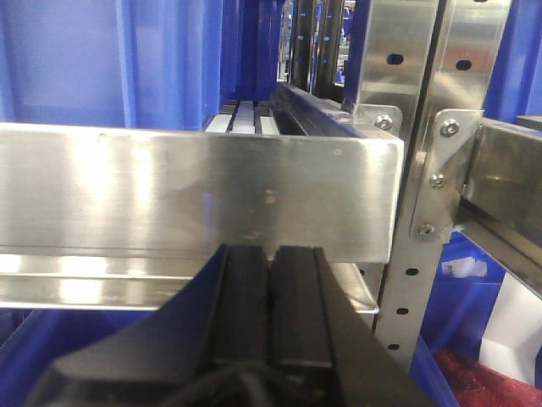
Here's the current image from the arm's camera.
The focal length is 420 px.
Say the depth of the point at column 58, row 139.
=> around 20.8 cm
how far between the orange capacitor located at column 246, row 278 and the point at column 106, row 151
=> no orange capacitor in this image
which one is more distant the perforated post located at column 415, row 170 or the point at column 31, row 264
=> the perforated post located at column 415, row 170
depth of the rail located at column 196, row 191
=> around 21.8 cm
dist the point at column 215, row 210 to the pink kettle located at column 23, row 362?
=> not in view
